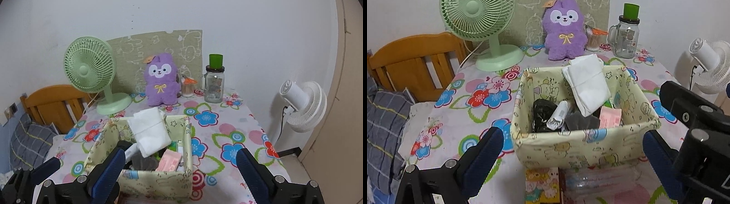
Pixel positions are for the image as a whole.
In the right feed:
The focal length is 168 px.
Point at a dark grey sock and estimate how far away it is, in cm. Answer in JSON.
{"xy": [581, 121], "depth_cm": 26.1}
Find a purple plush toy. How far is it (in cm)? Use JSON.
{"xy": [565, 31], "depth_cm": 50.7}
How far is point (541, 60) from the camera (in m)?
0.537
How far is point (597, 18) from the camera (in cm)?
61.8
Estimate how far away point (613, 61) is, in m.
0.539
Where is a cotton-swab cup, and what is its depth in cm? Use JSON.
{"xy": [594, 38], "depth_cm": 57.5}
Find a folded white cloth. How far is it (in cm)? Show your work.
Location: (588, 82)
Edge pixels: (578, 57), (599, 106)
Span in the image = sqrt((599 - 578)**2 + (106 - 57)**2) = 53 px
Physical span ~ 8.8 cm
Depth = focal length * physical span / span in the image = 168 * 8.8 / 53 = 27.9 cm
